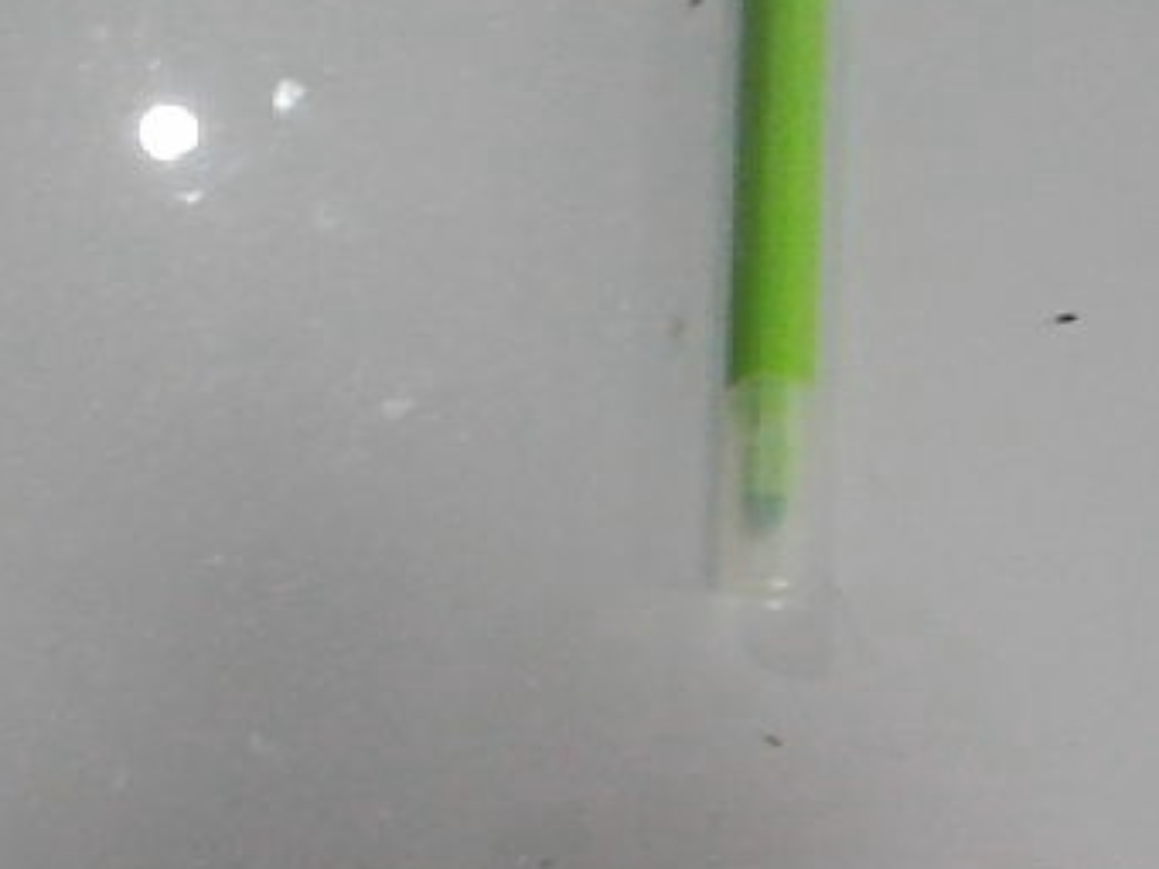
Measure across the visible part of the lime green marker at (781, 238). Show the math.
True size ≈ 1.5 cm
Edges: (735, 236), (820, 240)
Size in pixels = √((820 - 735)² + (240 - 236)²) = 85 px
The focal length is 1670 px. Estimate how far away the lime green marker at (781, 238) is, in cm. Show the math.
Distance from the camera = focal length · true size / size in pixels = 1670 · 1.5 / 85 = 29.5 cm
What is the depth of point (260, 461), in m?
0.301
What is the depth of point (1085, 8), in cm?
32.2
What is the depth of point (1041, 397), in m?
0.304
